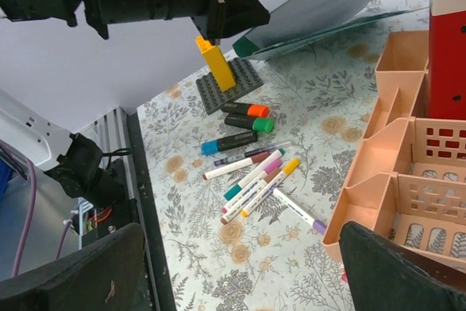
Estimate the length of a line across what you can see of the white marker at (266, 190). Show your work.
Actual size ≈ 12.2 cm
Edge pixels: (242, 215), (298, 159)
Size in pixels = √((298 − 242)² + (215 − 159)²) = 79 px
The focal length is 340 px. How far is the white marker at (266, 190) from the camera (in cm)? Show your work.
Depth = focal length × actual size / size in pixels = 340 × 12.2 / 79 = 52.5 cm
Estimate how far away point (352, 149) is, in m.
0.515
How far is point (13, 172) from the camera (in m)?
0.894
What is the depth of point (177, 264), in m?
0.528
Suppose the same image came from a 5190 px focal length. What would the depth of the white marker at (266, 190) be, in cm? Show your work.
Depth = focal length × actual size / size in pixels = 5190 × 12.2 / 79 = 801.5 cm
